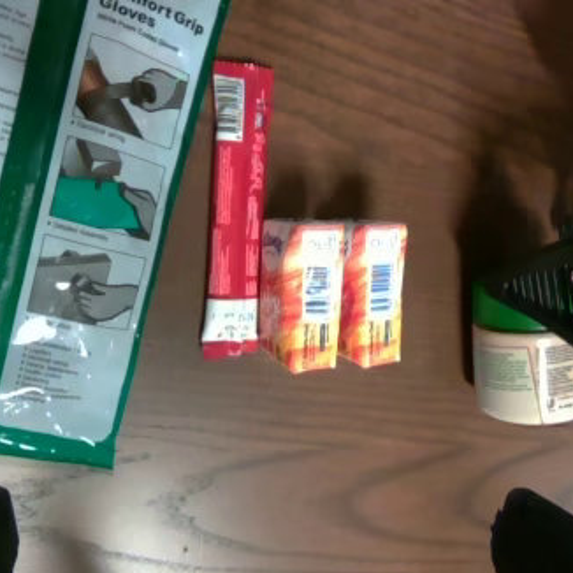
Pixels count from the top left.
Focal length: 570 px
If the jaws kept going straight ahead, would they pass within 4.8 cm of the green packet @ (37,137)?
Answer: No
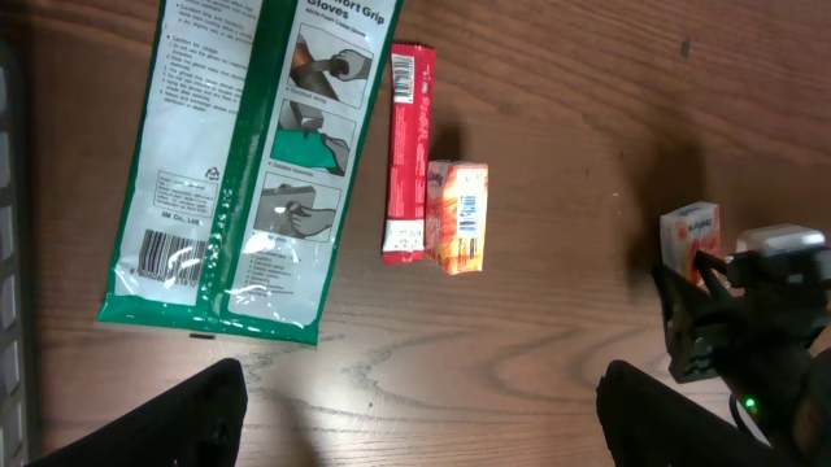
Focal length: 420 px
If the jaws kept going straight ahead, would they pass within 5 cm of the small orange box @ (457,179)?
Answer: Yes
